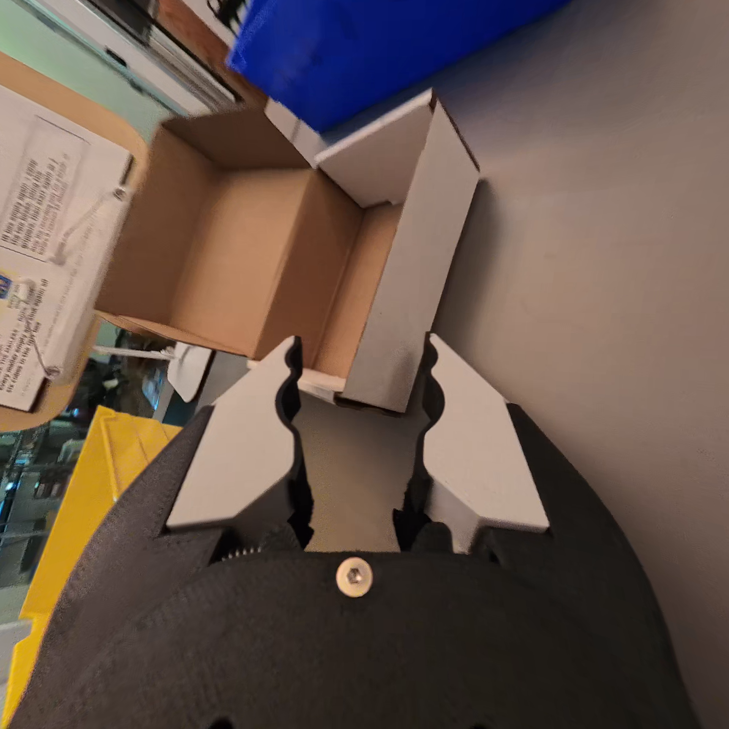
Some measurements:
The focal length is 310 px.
camera to the spot at pixel <529, 412> distance pls
a: 5.3 inches
b: 3.4 inches
=> a: 5.3 inches
What's the distance to the spot at pixel <395, 296> from the camera position?
a: 3.4 inches
b: 6.0 inches
c: 10.6 inches
=> b: 6.0 inches
How far is the spot at pixel <465, 190> from where the picture was taken?
a: 3.4 inches
b: 6.8 inches
=> b: 6.8 inches
is the spot at pixel <18, 372> further away than 30 inches from cam
a: No
b: Yes
=> a: No
Does the spot at pixel <88, 379> appear deeper in the image than the spot at pixel <627, 370>?
a: No
b: Yes
=> b: Yes
What is the distance between the spot at pixel <529, 412> and the spot at pixel <627, 370>, measured point to point?
a: 1.5 inches
b: 3.8 inches
c: 0.9 inches
d: 2.4 inches
=> a: 1.5 inches
From this vantage point, how far off is the spot at pixel <93, 219>?
a: 12.2 inches
b: 3.6 inches
c: 6.7 inches
d: 22.4 inches
=> a: 12.2 inches
